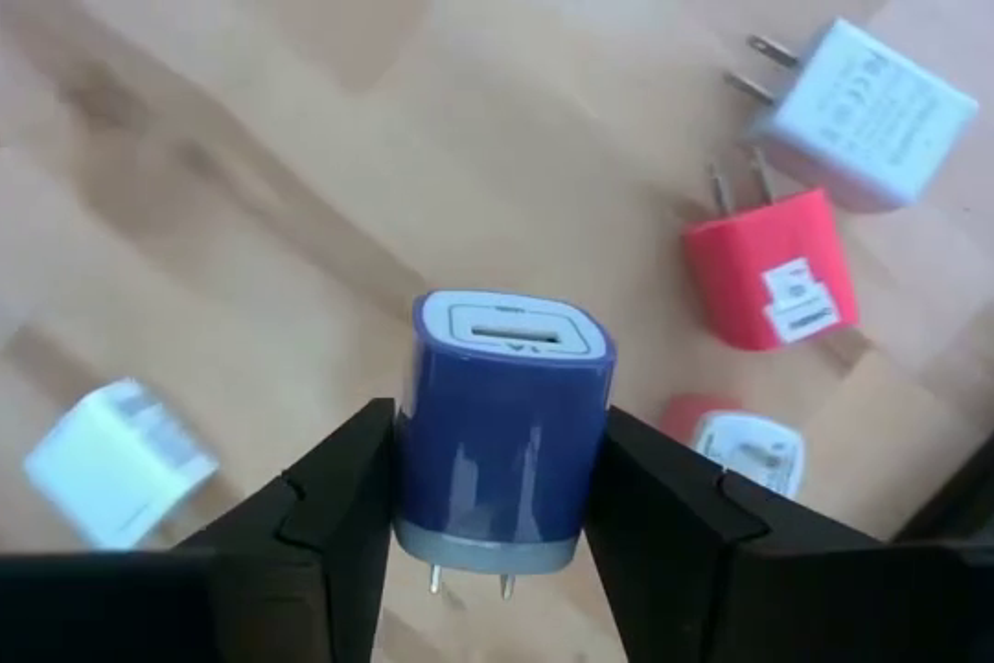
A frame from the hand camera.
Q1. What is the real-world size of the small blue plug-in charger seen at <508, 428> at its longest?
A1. about 4.3cm

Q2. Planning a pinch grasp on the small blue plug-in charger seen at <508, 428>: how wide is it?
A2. about 2.8cm

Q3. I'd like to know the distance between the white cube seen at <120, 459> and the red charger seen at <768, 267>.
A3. about 20.1cm

